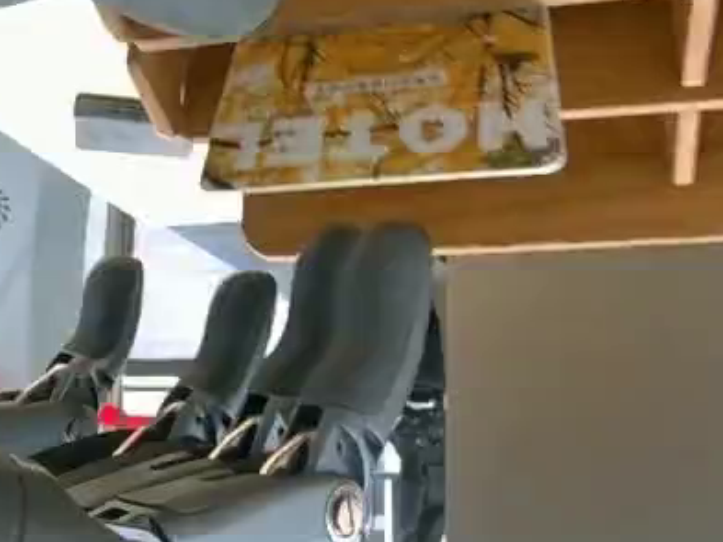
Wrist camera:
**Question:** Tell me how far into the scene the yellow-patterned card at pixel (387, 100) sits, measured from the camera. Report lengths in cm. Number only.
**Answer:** 12.1

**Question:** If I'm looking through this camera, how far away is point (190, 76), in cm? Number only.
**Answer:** 16.1

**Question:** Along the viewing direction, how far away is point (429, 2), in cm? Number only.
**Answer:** 12.8

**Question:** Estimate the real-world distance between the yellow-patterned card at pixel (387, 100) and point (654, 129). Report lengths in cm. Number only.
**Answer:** 8.1

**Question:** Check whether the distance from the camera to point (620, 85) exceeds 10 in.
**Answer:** No

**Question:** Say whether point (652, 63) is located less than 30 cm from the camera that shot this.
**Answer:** Yes

